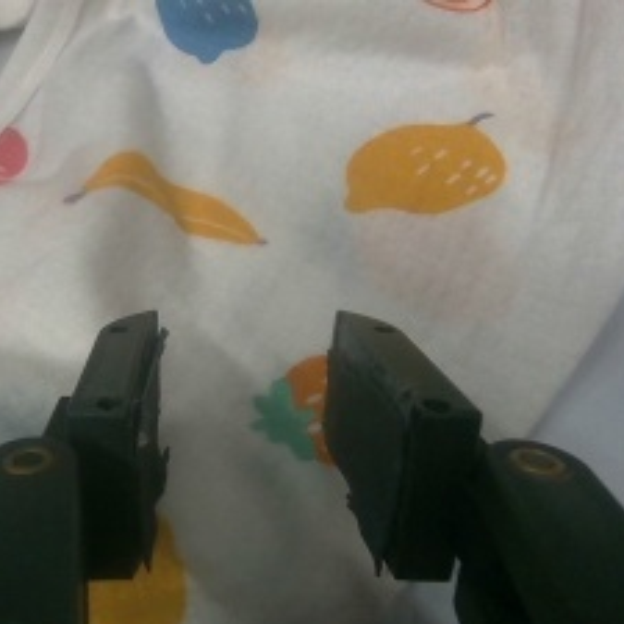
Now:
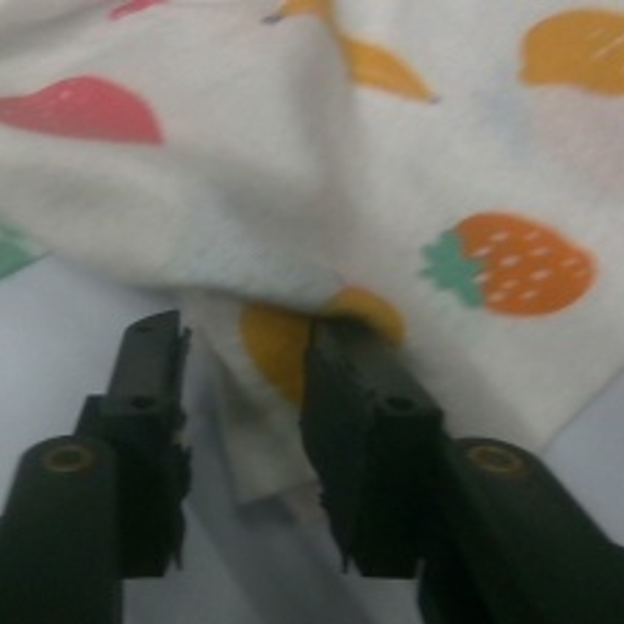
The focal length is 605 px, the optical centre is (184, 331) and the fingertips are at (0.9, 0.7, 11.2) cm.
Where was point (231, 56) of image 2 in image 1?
[36, 240]
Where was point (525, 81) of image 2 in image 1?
[351, 209]
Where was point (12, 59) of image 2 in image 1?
out of view
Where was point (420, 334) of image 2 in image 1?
[254, 489]
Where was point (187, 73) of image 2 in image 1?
out of view
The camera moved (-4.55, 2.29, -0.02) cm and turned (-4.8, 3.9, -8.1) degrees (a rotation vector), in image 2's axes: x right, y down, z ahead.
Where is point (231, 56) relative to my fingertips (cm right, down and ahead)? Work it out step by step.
Match in image 1: (36, 240)
Lens distortion: small
With the camera's turn undone = (36, 240) rotated by (4.8, -3.9, 8.1) degrees = (7, 161)
Shift in x = 7 - 231 = -224 px
Pixels from centre = 7 - 184 = -177 px
Depth = (focal length × move right - pixels from centre × move ahead) / shift = (605 × (-4.55) - (-177) × (-0.02)) / (-224) = (-2752.75 - 3.54) / (-224) = -2756.29 / (-224) = 12.3 cm
Right of the camera = (x - centre x) × depth / focal length = (231 - 184) × 12.3 / 605 = 1.0 cm
Down from the camera = (y - centre y) × depth / focal length = (56 - 331) × 12.3 / 605 = -5.6 cm
Offset = (right, down, depth) - fingertips = (1.0, -5.6, 12.3) - (0.9, 0.7, 11.2) = (0.1, -6.3, 1.1) cm
Would the fingertips close on that exact spot? no
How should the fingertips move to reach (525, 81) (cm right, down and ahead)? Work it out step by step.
Match in image 1: (351, 209)
Lens distortion: small
With the camera's turn undone = (351, 209) rotated by (4.8, -3.9, 8.1) degrees = (329, 180)
Shift in x = 329 - 525 = -196 px
Pixels from centre = 329 - 184 = 145 px
Depth = (focal length × move right - pixels from centre × move ahead) / shift = (605 × (-4.55) - 145 × (-0.02)) / (-196) = (-2752.75 - (-2.9)) / (-196) = -2749.85 / (-196) = 14.0 cm
Right of the camera ≈ 8.0 cm
Down from the camera ≈ -5.9 cm
Offset = (right, down, depth) - fingertips = (8.0, -5.9, 14.0) - (0.9, 0.7, 11.2) = (7.1, -6.6, 2.8) cm
Would the fingertips close on that exact spot? no
